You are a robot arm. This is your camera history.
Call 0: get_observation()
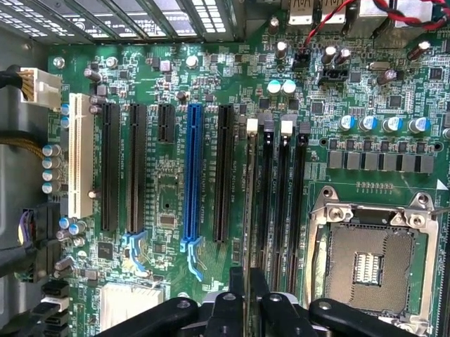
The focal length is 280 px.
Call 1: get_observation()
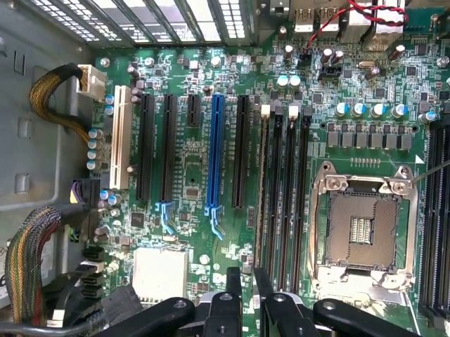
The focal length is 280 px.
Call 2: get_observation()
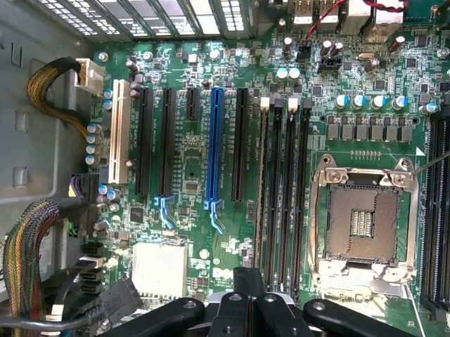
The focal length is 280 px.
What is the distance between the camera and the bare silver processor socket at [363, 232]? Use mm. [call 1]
Around 213 mm.
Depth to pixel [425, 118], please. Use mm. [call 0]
Around 159 mm.
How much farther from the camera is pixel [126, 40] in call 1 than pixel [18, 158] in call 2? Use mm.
44 mm.
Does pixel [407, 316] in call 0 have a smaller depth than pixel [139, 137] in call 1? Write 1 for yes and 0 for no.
1
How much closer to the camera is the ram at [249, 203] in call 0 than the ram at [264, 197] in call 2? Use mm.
36 mm.
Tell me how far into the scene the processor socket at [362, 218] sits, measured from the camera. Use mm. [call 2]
Around 211 mm.
